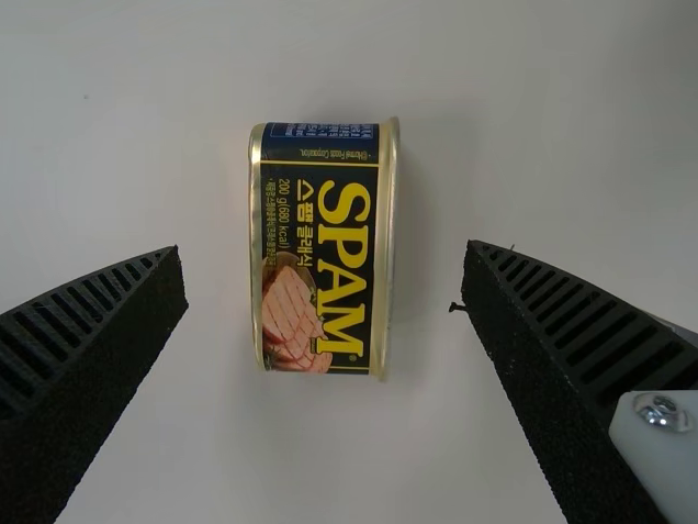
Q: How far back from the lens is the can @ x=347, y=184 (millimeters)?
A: 147 mm
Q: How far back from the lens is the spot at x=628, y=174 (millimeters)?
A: 201 mm
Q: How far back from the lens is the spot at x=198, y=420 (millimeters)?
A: 221 mm
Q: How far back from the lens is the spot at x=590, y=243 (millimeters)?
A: 209 mm
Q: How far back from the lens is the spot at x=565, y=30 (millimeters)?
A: 186 mm
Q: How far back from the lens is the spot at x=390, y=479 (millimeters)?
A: 232 mm
